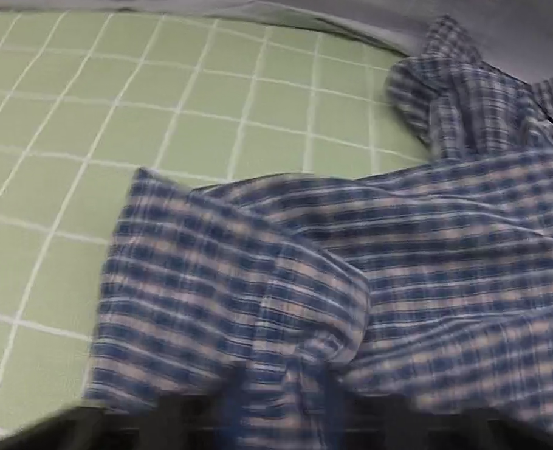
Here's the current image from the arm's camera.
Along the camera's depth axis, how much farther is the surface at (50, 33) than the surface at (65, 441)? A rough figure will do. I'd say 18 cm.
How far off is the surface at (60, 385) from whoever took this picture? A rough figure will do. 14 cm from the camera.
how far is the surface at (50, 33) from the surface at (350, 14) in real life
A rough figure will do. Roughly 22 cm.
Tell me which of the surface at (350, 14) and the surface at (57, 165) is more distant from the lens. The surface at (350, 14) lies farther out.
is the surface at (338, 13) nearer to camera compared to the surface at (101, 281) no
How far does the surface at (60, 385) sit from the surface at (57, 165)? A rough figure will do. My estimate is 10 cm.
